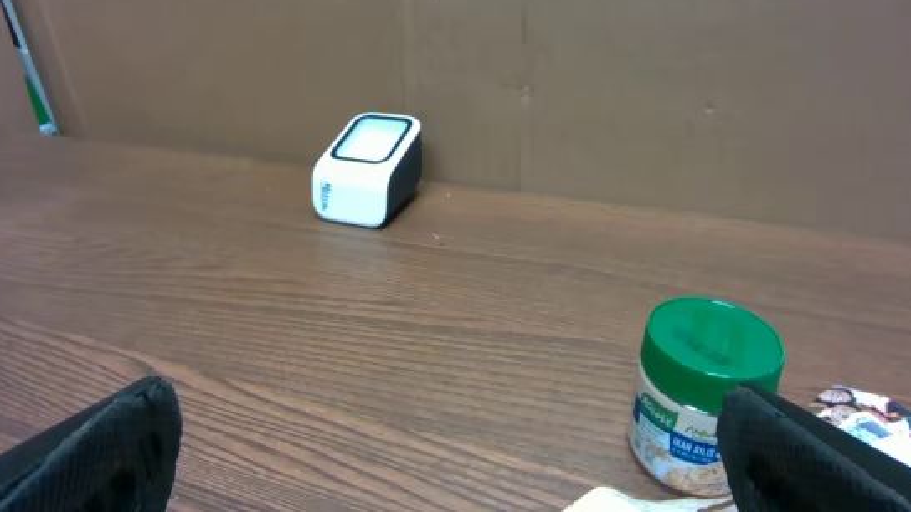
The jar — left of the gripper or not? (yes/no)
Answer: no
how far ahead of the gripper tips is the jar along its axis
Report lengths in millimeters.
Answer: Still 140 mm.
